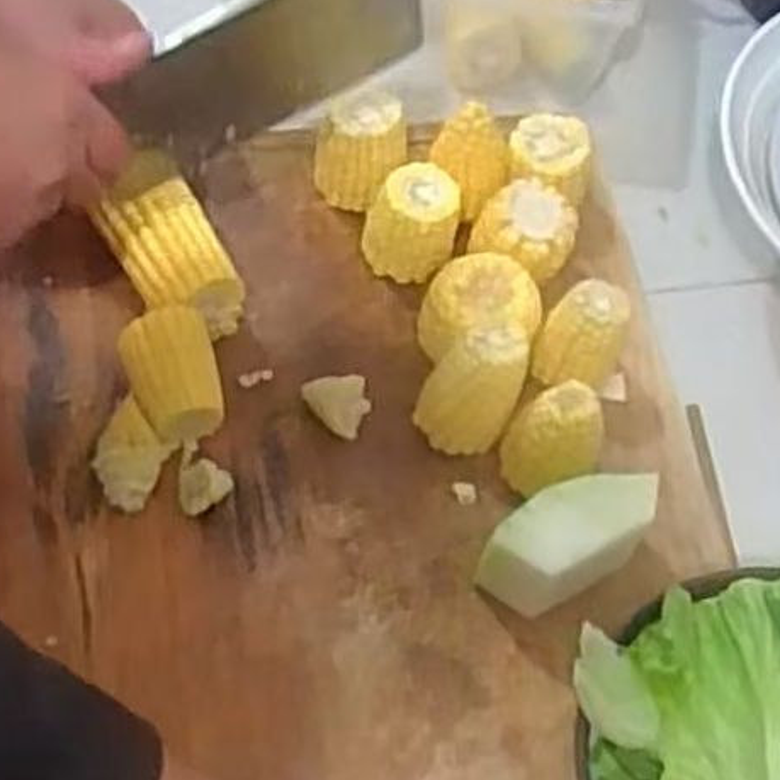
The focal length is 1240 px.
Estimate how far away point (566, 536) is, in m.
0.639
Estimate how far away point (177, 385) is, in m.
0.680
